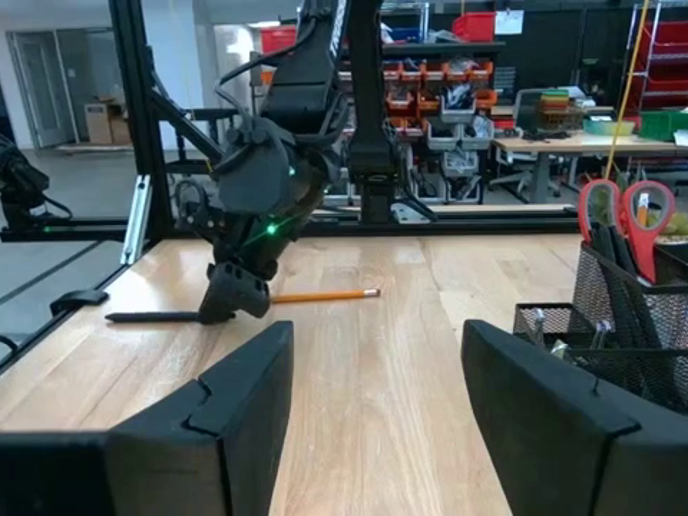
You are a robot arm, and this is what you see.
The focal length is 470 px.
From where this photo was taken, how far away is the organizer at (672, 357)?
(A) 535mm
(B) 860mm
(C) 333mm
C
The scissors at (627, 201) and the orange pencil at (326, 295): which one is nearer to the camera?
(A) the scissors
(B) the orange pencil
A
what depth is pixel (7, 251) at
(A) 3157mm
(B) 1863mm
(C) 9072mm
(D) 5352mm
A
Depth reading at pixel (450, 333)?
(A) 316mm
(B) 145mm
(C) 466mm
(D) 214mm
C
